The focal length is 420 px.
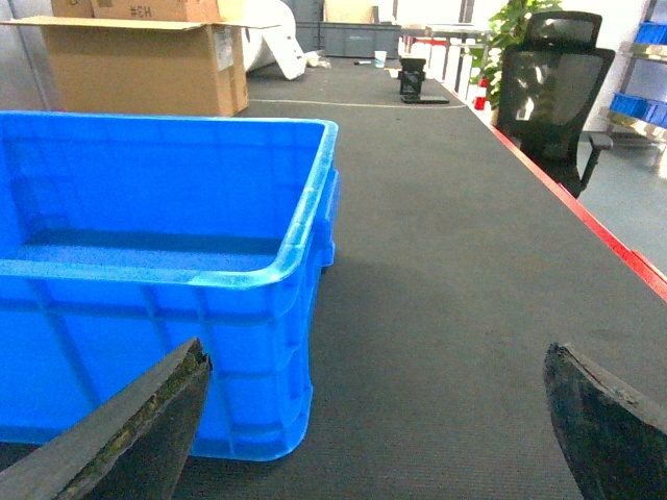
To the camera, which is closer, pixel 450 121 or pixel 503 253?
pixel 503 253

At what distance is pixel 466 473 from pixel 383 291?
0.739 feet

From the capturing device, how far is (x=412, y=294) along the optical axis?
481 millimetres

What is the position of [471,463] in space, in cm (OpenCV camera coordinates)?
(9.6, 15.1, 30.5)

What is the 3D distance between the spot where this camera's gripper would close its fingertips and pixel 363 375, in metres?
0.29

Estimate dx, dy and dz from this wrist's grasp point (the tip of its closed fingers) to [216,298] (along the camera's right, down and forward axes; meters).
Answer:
(-0.075, -0.002, 0.119)

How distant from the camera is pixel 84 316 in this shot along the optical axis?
0.756 feet

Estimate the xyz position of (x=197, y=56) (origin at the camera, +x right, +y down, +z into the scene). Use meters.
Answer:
(-0.353, -0.496, 1.017)

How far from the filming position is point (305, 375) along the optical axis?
0.33 meters

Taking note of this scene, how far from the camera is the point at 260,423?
0.934 feet

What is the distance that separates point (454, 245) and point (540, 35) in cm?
181.5

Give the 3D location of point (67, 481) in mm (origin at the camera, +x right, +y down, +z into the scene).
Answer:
(-40, 33, 60)

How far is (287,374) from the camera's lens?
27.5cm

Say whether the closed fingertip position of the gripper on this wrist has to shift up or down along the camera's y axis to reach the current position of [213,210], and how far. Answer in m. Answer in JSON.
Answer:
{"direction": "up", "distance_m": 0.084}

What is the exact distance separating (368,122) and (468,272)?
76.4cm

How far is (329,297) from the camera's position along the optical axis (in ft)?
1.55

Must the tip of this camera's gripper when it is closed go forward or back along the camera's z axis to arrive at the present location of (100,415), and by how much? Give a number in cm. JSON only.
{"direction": "back", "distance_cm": 2.8}

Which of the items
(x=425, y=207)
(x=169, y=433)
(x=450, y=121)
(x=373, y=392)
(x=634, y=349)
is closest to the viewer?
(x=169, y=433)

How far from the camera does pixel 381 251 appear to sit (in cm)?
56.5

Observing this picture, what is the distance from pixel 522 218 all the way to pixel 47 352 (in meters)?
0.65

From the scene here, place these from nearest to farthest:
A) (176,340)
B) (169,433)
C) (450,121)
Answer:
(169,433) < (176,340) < (450,121)

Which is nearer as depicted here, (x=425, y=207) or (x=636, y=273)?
(x=636, y=273)

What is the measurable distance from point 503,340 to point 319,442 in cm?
21.4

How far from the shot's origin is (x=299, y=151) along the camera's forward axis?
0.49 metres

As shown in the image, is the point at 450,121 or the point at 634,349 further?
the point at 450,121

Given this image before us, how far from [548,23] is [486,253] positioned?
1.84 m

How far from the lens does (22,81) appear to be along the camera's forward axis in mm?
1100
